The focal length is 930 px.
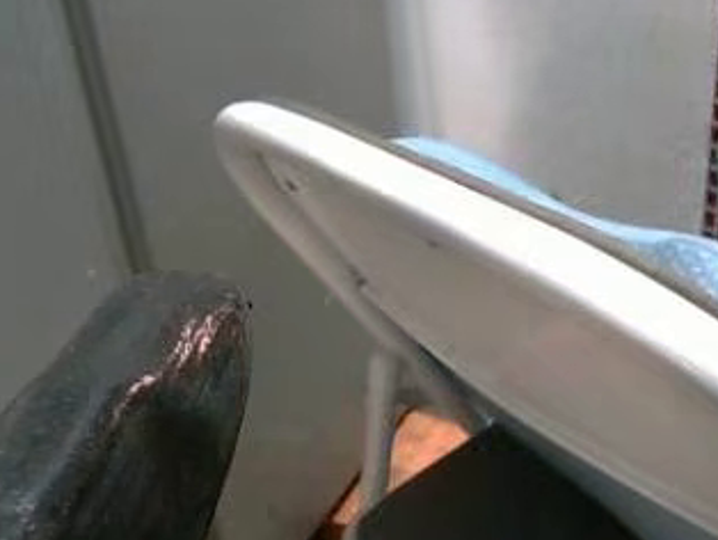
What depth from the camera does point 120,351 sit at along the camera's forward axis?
8.0cm

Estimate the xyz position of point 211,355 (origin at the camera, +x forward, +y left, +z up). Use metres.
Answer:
(0.087, 0.014, -0.008)

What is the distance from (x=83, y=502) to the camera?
6.6 centimetres

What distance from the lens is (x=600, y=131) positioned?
35.63 inches

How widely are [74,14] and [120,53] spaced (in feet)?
0.119

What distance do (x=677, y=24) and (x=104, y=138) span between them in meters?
0.530

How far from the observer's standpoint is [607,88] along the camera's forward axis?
88.3 centimetres

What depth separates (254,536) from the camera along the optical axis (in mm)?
778

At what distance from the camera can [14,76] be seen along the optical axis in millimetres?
517

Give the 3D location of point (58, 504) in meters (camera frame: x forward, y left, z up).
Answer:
(0.065, 0.020, -0.016)

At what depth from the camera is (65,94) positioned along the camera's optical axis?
1.815ft

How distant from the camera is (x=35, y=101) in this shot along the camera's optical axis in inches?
20.79

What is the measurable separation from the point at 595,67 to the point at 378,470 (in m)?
0.458

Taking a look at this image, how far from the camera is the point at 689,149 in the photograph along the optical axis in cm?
86.0

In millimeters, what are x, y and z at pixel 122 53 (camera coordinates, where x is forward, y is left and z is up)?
(552, 135, 124)
